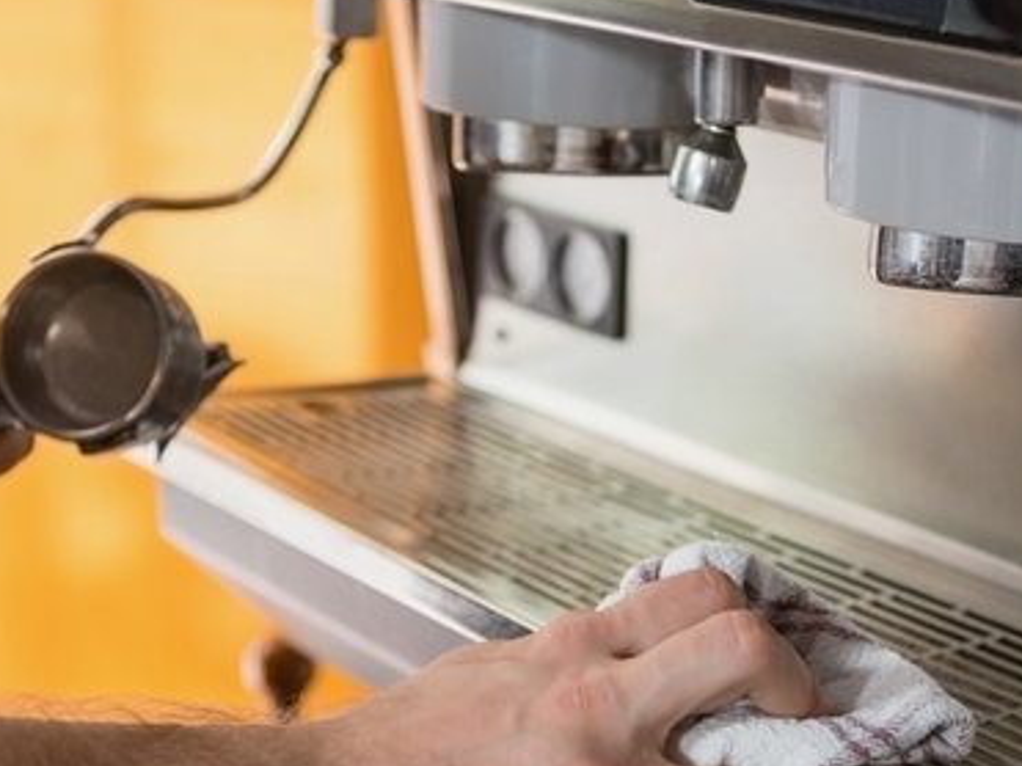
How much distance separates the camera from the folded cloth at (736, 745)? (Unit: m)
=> 1.152 meters.
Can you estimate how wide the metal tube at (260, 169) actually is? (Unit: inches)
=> 0.3 inches.
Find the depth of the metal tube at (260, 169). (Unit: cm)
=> 155.7 centimeters.
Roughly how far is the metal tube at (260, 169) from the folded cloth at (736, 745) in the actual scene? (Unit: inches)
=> 21.0 inches.
